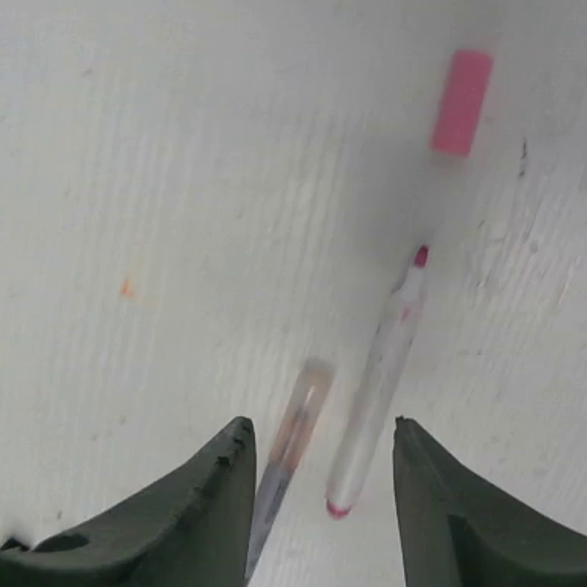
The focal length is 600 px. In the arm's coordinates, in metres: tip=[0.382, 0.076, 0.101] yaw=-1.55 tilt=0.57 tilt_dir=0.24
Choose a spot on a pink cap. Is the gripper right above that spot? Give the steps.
Pink cap: at (470, 71)
Going straight down, the gripper lands at: (356, 340)
Offset right in the picture ≈ 0.035 m
Offset up in the picture ≈ 0.089 m
Picture right, in the arm's axes = (cos(yaw), sin(yaw)) = (cos(-1.55), sin(-1.55)) = (0.021, -1.000)
Picture up, in the arm's axes = (-sin(yaw), cos(yaw)) = (1.000, 0.021)
Move = offset right * picture right + offset up * picture up = 0.035 * (0.021, -1.000) + 0.089 * (1.000, 0.021) = (0.090, -0.033) m
Goal = tip + move = (0.382, 0.076) + (0.090, -0.033) = (0.472, 0.043) m
Distance to move = sqrt(0.090^2 + (-0.033)^2) = 0.096 m
Lined up (within 0.02 m)? 0.096 >= 0.02, so no
